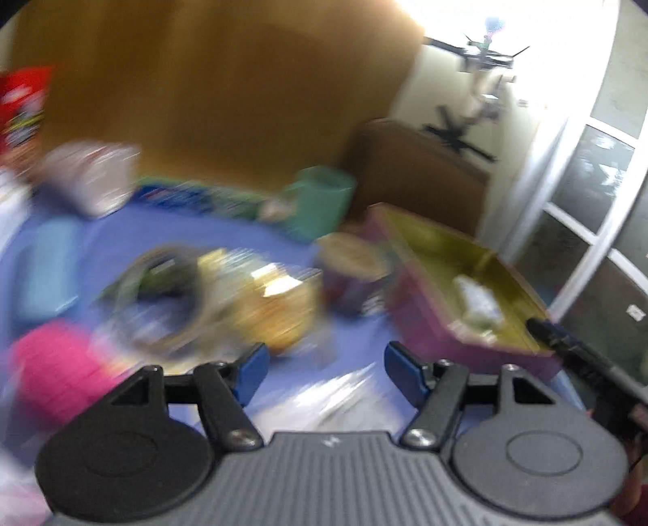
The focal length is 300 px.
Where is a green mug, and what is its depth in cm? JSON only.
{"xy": [322, 190], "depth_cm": 43.1}
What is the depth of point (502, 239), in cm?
72.6
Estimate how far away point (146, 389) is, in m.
0.078
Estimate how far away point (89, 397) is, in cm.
11.6
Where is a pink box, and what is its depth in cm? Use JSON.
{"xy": [419, 307], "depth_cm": 30.6}
